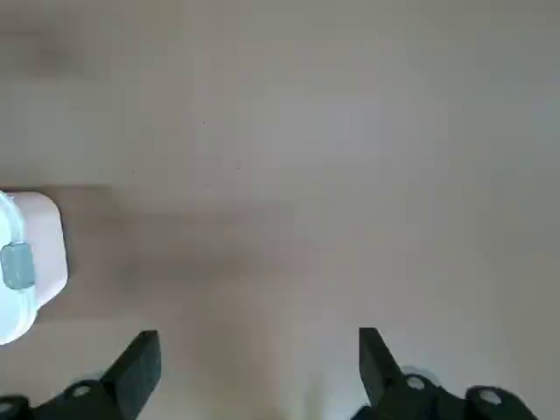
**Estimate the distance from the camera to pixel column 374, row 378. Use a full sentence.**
As far as I can tell, pixel column 374, row 378 is 110 mm from the camera.

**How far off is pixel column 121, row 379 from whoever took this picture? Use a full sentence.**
The camera depth at pixel column 121, row 379 is 107 mm.

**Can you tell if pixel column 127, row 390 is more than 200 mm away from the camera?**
no

